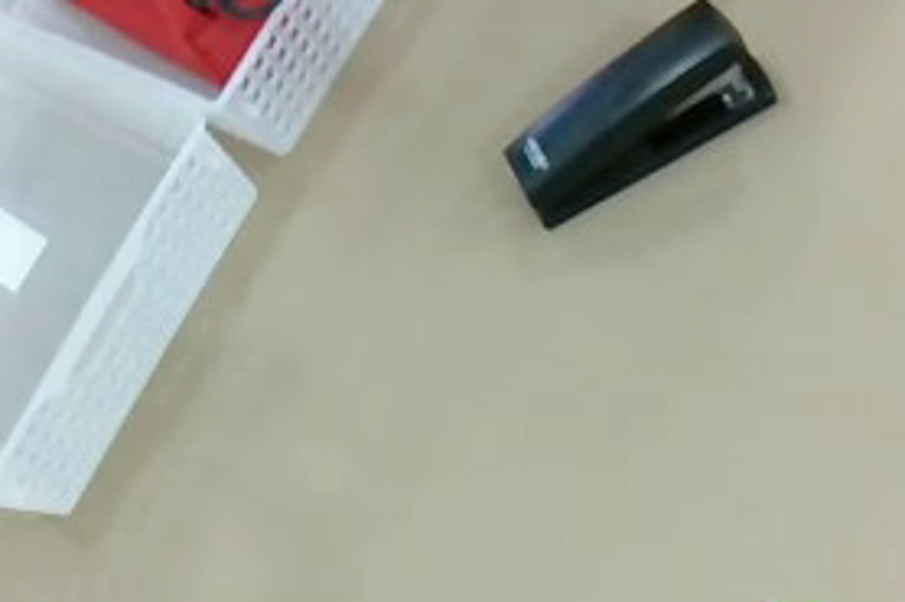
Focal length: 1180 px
<question>What's the camera's distance to the stapler (inches)?</question>
<answer>about 18.9 inches</answer>
<question>Need the stapler's length. Report lengths in inches.</question>
<answer>about 4.3 inches</answer>
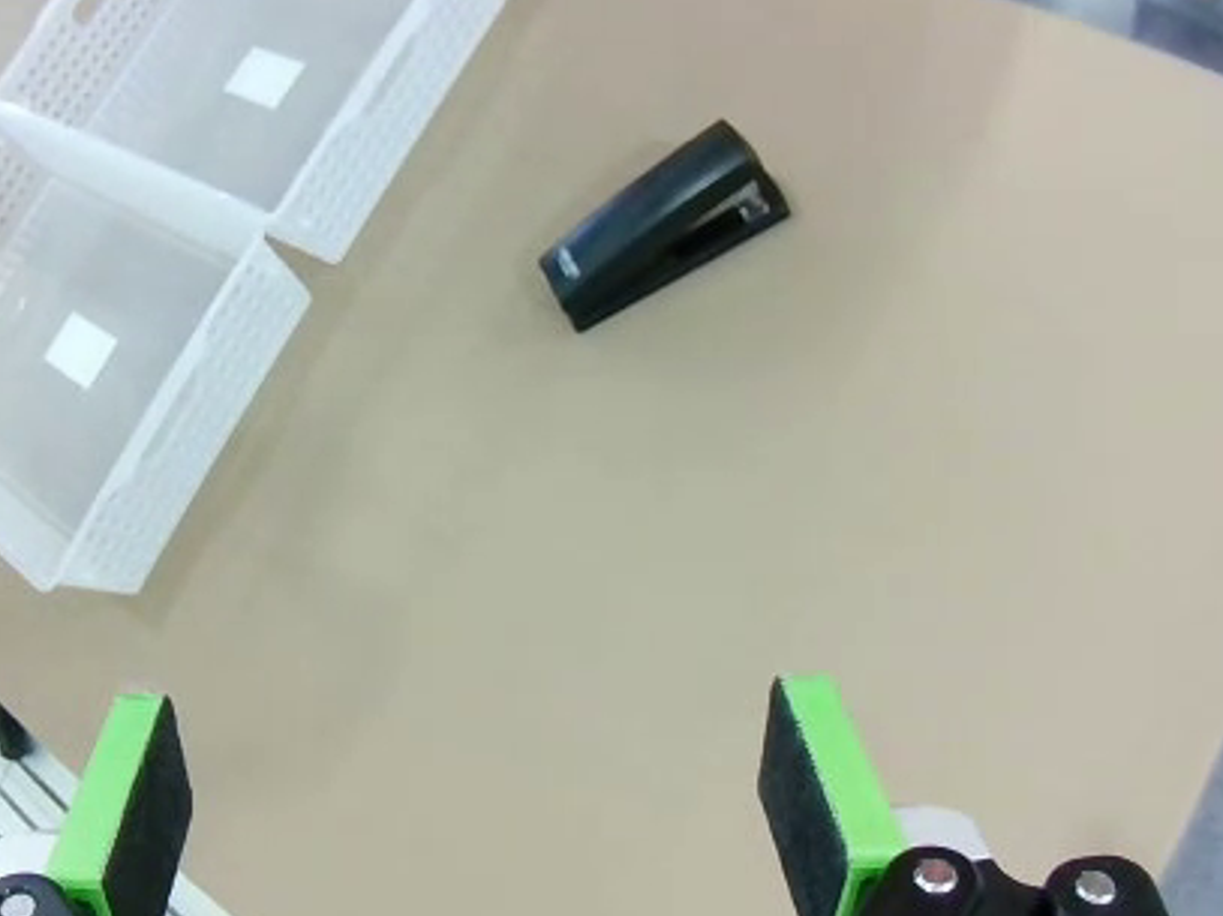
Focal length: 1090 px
<question>What's the camera's distance to the stapler (inches)?</question>
<answer>about 18.9 inches</answer>
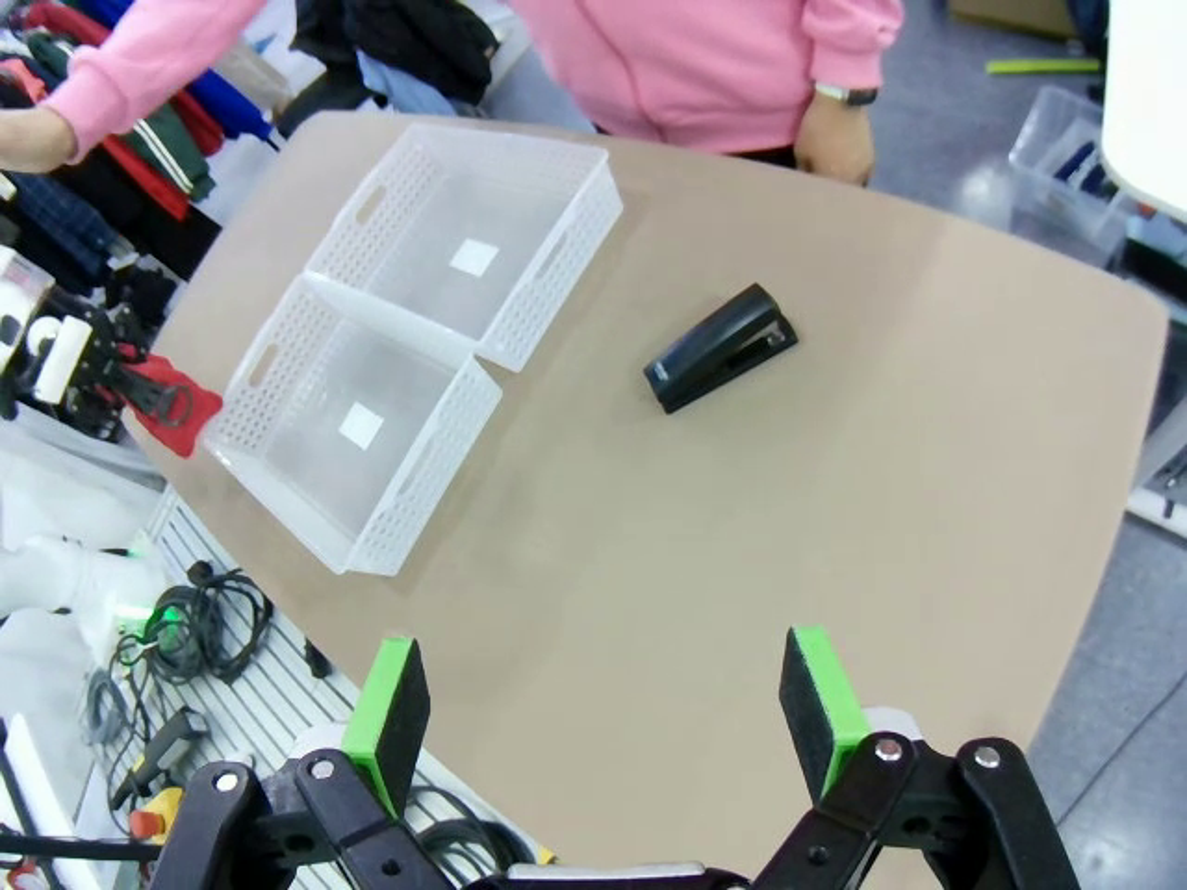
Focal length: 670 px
<question>What's the camera's distance to the stapler (inches)?</question>
<answer>about 18.9 inches</answer>
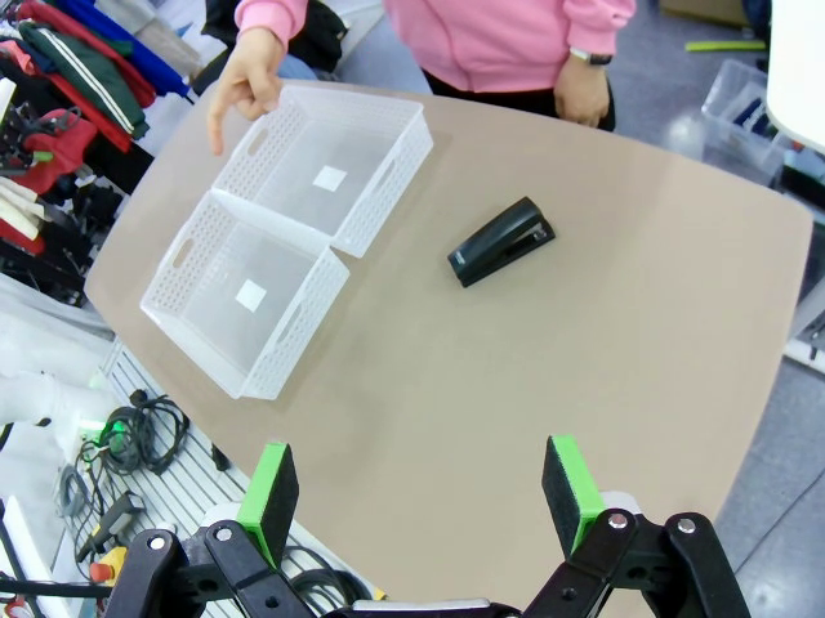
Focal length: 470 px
<question>What's the camera's distance to the stapler (inches)?</question>
<answer>about 18.9 inches</answer>
